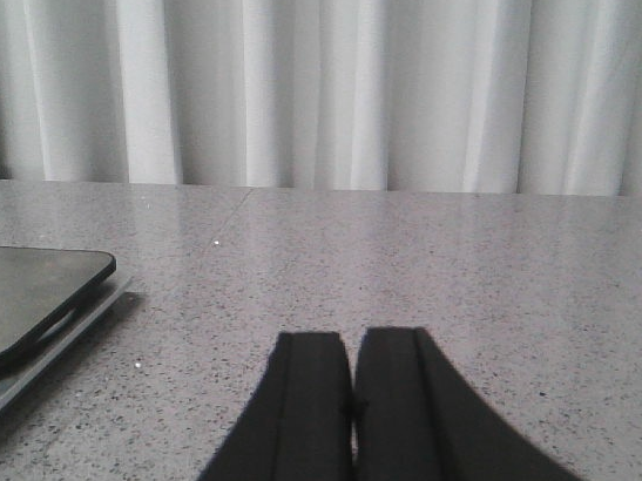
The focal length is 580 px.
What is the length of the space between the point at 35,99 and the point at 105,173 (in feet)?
0.392

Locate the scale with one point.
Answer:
(19,312)

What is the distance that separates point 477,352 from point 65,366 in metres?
0.238

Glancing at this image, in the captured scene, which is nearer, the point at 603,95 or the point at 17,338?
the point at 17,338

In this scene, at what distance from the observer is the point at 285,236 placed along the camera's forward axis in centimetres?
54.5

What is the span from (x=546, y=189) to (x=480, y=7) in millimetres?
234

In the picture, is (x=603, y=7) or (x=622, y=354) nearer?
(x=622, y=354)

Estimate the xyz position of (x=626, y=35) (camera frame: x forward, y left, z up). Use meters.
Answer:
(0.628, -0.338, 0.227)

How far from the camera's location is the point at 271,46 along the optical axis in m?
0.680

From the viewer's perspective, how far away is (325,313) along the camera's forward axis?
1.305 ft

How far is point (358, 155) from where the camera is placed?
2.330ft

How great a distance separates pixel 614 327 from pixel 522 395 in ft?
0.376

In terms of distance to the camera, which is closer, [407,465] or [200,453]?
[407,465]

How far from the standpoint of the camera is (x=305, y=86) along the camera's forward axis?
2.346 feet

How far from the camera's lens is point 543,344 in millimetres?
360

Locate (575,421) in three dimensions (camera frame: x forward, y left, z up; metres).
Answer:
(0.290, -0.127, -0.090)

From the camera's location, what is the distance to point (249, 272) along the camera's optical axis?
18.24 inches

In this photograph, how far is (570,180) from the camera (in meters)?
0.697
